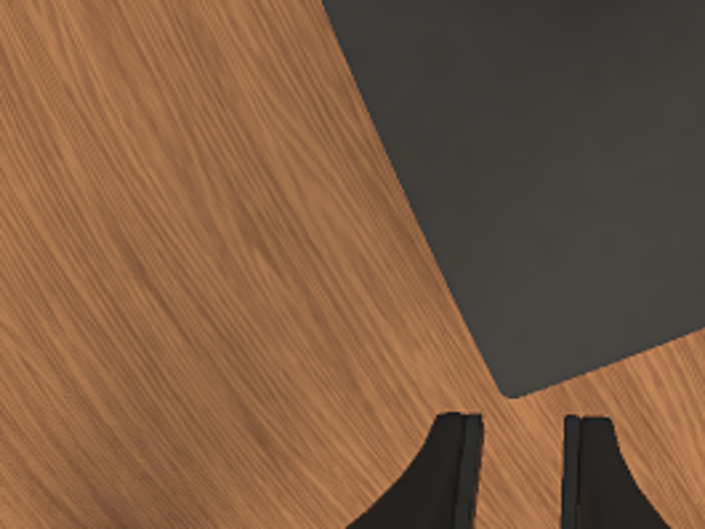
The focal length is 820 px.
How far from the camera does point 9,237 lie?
0.440 meters

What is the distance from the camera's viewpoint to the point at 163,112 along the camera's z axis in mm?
397

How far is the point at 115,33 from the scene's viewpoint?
1.266 feet

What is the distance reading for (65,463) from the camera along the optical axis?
497mm
